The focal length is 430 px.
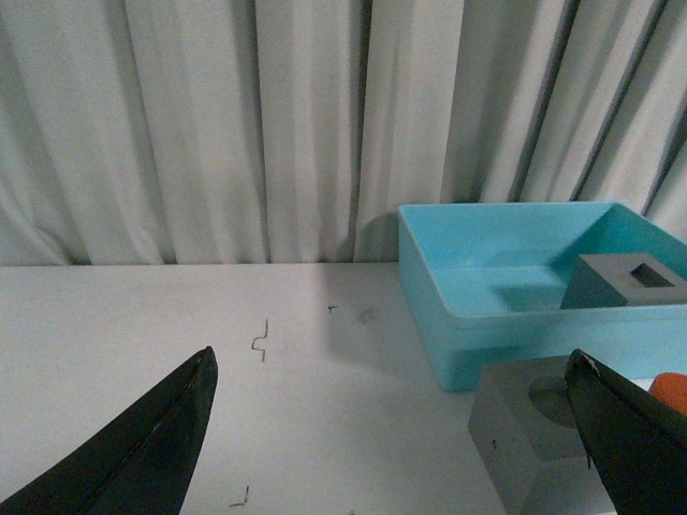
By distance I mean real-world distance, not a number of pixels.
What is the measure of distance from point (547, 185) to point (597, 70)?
0.145 meters

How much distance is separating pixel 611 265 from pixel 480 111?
235mm

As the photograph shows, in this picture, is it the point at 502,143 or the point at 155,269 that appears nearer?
the point at 502,143

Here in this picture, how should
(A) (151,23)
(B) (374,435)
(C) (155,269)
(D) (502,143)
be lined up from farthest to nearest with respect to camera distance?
(C) (155,269)
(D) (502,143)
(A) (151,23)
(B) (374,435)

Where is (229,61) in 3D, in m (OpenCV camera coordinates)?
(-0.124, -0.219, 0.461)

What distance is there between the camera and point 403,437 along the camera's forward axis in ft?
1.246

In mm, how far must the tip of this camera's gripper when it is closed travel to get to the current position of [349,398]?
334

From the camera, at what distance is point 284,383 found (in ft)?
1.417

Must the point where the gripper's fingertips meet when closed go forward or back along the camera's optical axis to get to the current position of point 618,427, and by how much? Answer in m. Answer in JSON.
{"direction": "back", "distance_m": 0.019}

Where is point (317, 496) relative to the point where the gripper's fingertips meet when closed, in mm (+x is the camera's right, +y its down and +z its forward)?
(-29, 160, 232)

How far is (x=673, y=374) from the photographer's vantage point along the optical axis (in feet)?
1.091

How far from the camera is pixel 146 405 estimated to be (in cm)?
7.8

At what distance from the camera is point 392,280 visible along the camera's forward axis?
59.0 cm

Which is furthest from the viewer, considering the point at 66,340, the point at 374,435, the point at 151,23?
the point at 66,340

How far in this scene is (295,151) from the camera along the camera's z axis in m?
0.518

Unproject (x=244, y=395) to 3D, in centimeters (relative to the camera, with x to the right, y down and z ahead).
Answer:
(-9.7, 12.8, 41.8)

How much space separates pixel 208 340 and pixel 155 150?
235 mm

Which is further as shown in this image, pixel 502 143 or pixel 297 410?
pixel 502 143

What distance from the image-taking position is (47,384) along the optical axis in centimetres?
42.6

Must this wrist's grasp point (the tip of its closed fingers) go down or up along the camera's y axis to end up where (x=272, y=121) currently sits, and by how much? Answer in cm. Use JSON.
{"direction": "up", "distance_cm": 18.5}

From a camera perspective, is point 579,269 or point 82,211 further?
point 82,211

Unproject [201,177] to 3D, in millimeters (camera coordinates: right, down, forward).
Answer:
(-177, -108, 533)

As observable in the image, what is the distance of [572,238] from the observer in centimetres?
60.6

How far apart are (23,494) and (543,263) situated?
66.0 cm

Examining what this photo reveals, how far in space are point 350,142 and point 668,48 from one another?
362 mm

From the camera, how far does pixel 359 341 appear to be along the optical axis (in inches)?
19.13

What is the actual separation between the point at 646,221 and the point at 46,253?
794 millimetres
